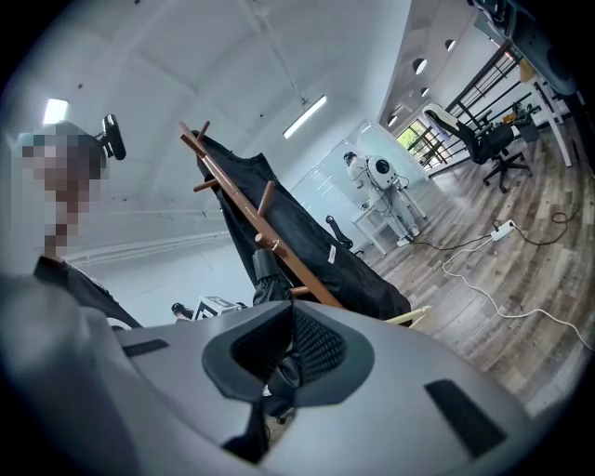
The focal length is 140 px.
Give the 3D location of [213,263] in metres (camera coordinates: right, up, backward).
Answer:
(-2.207, -0.768, -3.341)

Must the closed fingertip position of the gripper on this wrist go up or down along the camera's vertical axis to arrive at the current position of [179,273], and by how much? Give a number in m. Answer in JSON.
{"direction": "down", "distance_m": 0.807}

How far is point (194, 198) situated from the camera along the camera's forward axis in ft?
10.31

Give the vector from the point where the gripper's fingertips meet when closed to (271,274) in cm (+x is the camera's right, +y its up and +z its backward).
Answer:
(-3.7, -1.5, -12.2)

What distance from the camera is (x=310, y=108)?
2253 mm

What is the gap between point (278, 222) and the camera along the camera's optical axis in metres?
0.35

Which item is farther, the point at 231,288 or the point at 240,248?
the point at 231,288

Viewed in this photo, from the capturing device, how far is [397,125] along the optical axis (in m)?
3.10

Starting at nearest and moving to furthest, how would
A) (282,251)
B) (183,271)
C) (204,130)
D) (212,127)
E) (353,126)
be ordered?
(282,251), (204,130), (212,127), (183,271), (353,126)

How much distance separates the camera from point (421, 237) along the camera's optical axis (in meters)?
1.60

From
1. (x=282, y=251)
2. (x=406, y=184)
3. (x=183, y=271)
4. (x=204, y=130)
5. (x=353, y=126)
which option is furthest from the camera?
(x=353, y=126)

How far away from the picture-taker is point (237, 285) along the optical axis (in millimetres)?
3479

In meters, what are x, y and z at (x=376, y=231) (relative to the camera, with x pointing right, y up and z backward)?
(1.732, 0.076, -2.842)

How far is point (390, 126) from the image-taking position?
3.19 m

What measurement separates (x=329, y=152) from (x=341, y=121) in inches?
39.94

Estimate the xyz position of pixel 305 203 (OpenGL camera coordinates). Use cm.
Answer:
(23.0, 87.5, -384.6)

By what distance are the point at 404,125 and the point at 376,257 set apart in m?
4.28

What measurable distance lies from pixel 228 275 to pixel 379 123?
19.934 ft

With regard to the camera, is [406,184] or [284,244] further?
[406,184]

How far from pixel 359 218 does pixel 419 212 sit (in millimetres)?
1067

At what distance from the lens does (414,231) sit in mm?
1728

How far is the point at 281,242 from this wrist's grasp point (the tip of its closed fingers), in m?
0.22

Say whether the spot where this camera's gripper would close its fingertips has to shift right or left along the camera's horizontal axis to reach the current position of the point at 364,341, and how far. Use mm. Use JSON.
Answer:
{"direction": "right", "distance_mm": 39}

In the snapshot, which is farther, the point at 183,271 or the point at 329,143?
the point at 329,143

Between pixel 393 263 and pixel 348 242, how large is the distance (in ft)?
4.01

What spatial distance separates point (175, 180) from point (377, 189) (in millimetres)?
3817

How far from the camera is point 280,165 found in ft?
12.47
